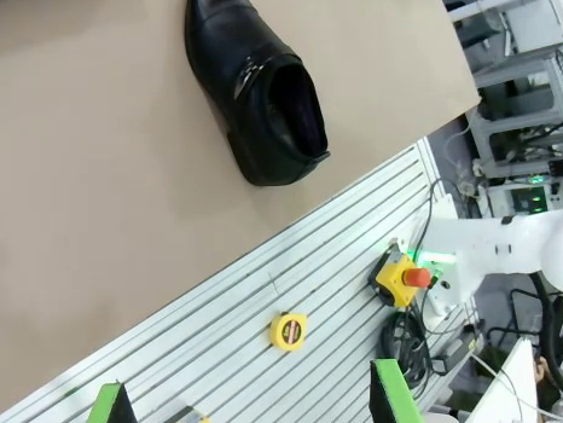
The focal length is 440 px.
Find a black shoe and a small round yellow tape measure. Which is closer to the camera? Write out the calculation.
Black shoe: pixel (251, 75), depth ≈ 41.5 cm
Small round yellow tape measure: pixel (289, 326), depth ≈ 69.4 cm
Compare the depths: 41.5 < 69.4
Closer to the camera: black shoe
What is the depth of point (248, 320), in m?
0.674
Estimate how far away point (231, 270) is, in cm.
65.8
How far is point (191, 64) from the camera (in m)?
0.461
